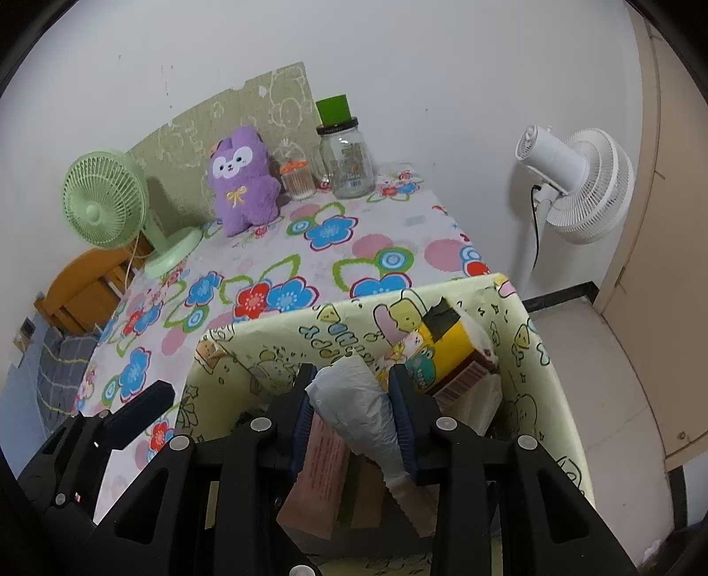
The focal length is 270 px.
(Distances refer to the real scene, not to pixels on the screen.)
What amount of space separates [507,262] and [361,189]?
60.6cm

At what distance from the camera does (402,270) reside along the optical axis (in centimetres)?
30.8

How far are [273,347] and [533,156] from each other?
0.563m

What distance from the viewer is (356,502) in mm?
114

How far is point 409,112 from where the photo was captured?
0.469m

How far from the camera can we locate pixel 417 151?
21.11 inches

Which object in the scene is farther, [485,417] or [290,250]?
[290,250]

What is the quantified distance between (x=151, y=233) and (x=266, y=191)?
0.965 ft

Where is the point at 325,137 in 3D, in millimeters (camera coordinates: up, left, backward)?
(275, 45, -392)

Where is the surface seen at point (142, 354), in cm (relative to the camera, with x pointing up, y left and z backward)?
(-7.7, 31.9, -32.1)

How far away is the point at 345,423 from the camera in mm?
101

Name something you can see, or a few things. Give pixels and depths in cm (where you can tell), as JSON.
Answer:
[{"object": "white floor fan", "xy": [575, 186]}, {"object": "crumpled white plastic bag", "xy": [354, 398], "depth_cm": 10.2}, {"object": "purple plush toy", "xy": [243, 181], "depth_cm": 44.2}, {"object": "pink pack", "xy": [320, 461], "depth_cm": 12.2}, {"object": "yellow tissue pack", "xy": [437, 349], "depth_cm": 11.7}, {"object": "pale yellow cartoon-print box", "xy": [275, 349], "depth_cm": 16.9}]

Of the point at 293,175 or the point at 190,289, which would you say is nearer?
the point at 190,289

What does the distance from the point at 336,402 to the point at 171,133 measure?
2.204 feet

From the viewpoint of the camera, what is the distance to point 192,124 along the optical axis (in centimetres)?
42.8

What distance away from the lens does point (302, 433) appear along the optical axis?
8.1 cm

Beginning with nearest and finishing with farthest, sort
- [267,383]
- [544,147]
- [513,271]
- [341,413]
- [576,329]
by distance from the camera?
[341,413] < [267,383] < [544,147] < [513,271] < [576,329]

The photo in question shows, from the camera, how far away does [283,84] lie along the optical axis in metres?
0.407
